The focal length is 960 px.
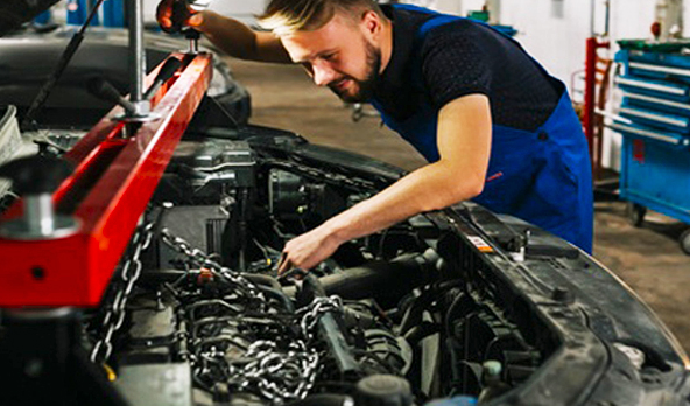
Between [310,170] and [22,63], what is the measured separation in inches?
128

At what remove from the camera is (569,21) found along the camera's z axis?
7080 millimetres

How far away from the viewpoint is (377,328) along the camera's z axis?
6.75 feet

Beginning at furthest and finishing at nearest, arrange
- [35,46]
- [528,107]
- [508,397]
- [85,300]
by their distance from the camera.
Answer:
[35,46], [528,107], [508,397], [85,300]

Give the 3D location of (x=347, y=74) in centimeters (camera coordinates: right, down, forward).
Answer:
(1, -31, 232)

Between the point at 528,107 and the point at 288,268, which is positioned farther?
the point at 528,107

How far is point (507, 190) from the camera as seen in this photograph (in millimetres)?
2695

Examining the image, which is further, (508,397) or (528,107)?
(528,107)

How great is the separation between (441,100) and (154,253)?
73cm

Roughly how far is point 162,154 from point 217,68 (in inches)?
175

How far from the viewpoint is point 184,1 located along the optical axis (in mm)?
2532

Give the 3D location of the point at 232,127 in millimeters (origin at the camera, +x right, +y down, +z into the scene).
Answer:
(-356, -238, 3037)

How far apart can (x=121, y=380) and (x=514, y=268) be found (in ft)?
2.63

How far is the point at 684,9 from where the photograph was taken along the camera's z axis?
5.62 meters

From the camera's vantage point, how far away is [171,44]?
6043 millimetres

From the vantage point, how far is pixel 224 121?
302 cm

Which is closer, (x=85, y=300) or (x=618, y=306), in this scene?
(x=85, y=300)

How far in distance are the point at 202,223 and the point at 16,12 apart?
25.1 inches

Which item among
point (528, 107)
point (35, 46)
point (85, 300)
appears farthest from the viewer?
point (35, 46)

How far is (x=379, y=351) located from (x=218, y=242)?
531 mm

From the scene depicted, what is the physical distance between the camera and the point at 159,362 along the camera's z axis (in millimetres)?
1490

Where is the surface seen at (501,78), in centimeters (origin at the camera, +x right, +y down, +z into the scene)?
(41, -33, 256)

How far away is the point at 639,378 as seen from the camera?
1.40 metres
